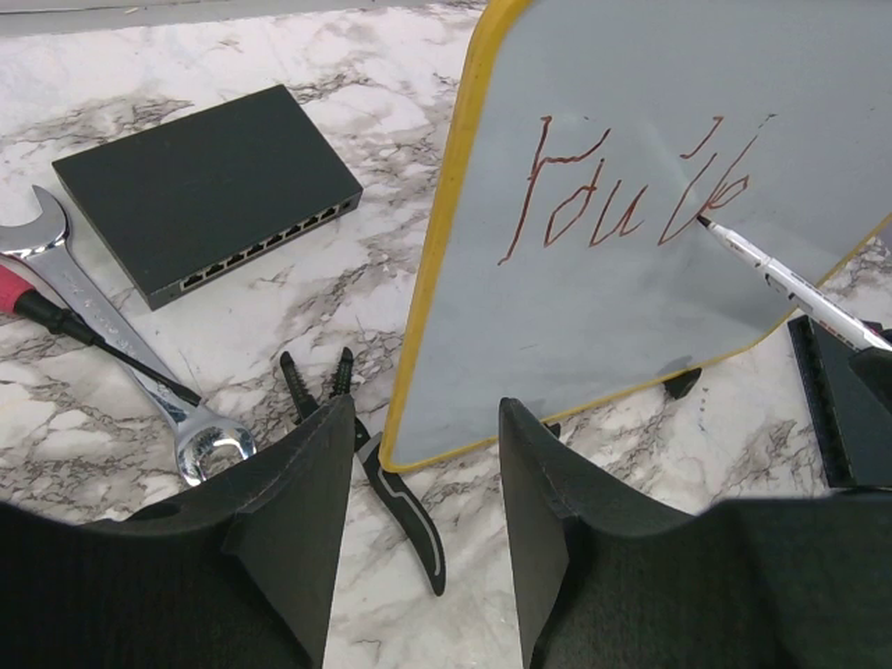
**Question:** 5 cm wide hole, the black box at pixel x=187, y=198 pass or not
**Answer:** no

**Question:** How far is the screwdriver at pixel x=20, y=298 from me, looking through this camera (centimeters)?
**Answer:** Somewhere near 29.4 cm.

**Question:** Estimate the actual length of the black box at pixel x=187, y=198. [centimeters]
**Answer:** Roughly 15.8 cm.

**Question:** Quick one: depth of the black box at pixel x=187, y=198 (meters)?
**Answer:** 0.339 m.

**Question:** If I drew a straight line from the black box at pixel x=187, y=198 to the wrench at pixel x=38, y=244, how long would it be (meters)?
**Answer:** roughly 0.086 m

